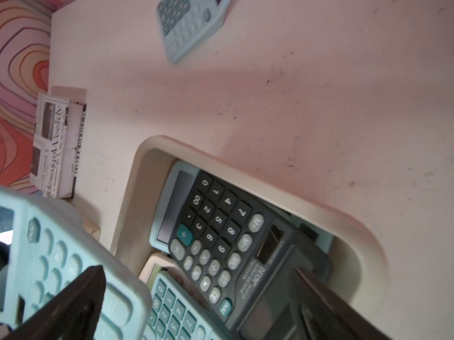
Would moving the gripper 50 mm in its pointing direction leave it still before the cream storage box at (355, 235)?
No.
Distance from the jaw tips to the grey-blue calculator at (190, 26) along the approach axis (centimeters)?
32.5 cm.
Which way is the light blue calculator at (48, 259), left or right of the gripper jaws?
Left.
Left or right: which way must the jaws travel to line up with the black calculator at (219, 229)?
Right.
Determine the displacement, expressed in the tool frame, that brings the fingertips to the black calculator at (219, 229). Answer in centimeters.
1.9 cm right, 5.2 cm down and 8.8 cm forward.
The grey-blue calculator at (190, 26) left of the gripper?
Yes.
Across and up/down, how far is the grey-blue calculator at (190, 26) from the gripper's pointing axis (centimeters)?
1.9 cm left and 14.6 cm up.
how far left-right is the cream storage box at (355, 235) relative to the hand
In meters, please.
0.092 m right.
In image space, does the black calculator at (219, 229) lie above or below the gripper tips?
Above.
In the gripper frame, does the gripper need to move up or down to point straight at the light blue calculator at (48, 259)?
Down.
